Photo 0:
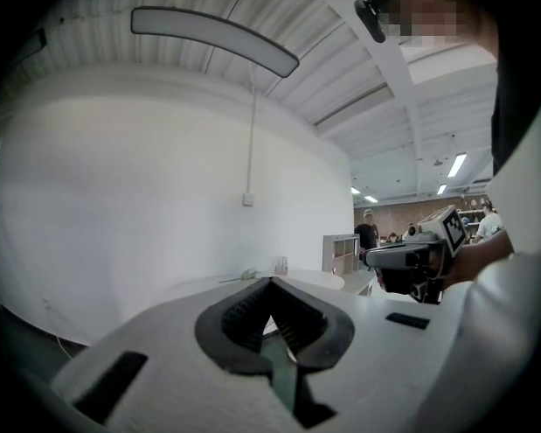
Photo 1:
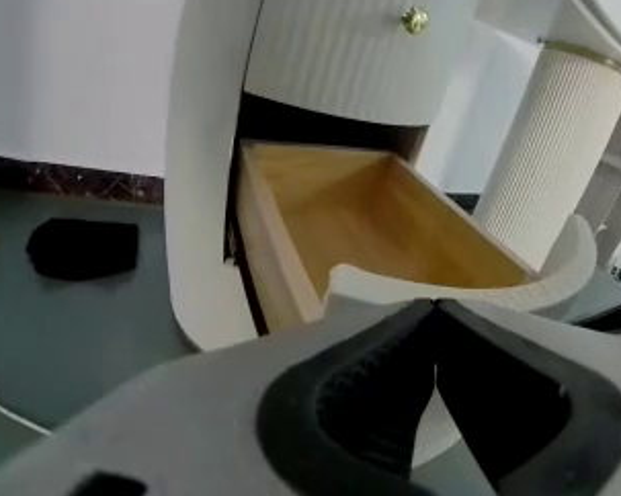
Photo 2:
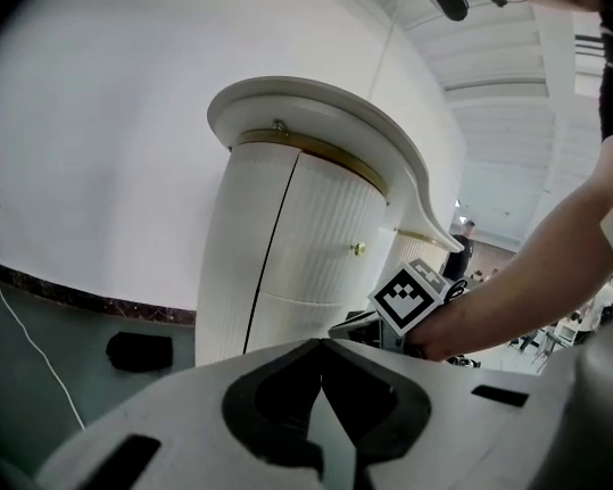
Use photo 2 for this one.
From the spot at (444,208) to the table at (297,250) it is 2232mm.
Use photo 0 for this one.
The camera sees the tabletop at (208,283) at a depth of 752mm.
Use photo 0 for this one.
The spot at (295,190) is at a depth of 1348mm.
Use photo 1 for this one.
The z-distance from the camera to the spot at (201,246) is 443mm.
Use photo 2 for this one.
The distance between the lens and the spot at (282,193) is 256mm.
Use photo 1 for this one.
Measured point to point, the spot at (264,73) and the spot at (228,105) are 57mm apart.
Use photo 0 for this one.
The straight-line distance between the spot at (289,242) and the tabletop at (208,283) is 798mm.
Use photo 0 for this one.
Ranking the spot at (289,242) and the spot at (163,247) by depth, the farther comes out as the spot at (289,242).
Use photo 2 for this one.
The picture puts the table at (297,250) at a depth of 266mm.
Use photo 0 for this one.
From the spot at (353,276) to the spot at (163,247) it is 2260mm.
